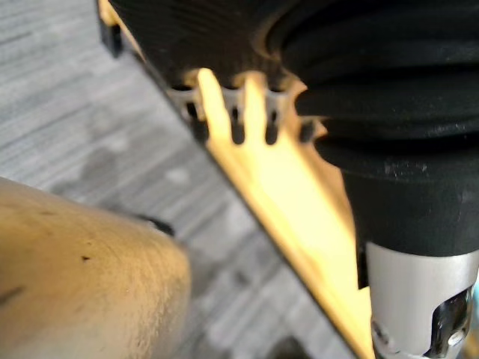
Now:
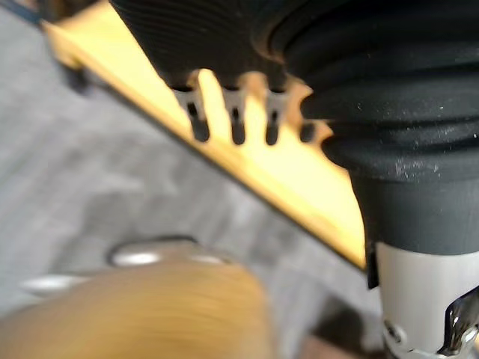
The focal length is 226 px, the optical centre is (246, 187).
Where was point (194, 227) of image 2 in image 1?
[177, 217]
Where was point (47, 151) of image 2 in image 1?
[63, 97]
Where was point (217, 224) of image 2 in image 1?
[199, 222]
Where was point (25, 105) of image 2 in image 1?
[60, 49]
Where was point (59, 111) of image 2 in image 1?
[89, 65]
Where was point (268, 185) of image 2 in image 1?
[260, 199]
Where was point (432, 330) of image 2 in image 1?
on the gripper
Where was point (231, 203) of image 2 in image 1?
[221, 205]
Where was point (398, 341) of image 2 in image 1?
on the gripper
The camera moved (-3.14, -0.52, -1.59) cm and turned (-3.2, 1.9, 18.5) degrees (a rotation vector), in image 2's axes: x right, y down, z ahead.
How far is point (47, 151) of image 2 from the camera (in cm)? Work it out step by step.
Match in image 1: (63, 97)
Lens distortion: small
Without the rotation = (63, 97) rotated by (3.2, -1.9, -18.5) degrees = (25, 147)
Parallax in x = 25 - 47 = -22 px
Pixels from centre = 25 - 246 = -221 px
Depth = (focal length * move right - pixels from centre * move ahead) / parallax = (226 * (-3.14) - (-221) * (-1.59)) / (-22) = (-709.64 - 351.39) / (-22) = -1061.03 / (-22) = 48.2 cm
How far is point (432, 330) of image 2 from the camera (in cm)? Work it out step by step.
Match in image 1: it moves with the camera, so can't triangulate
Depth ≈ 7.1 cm
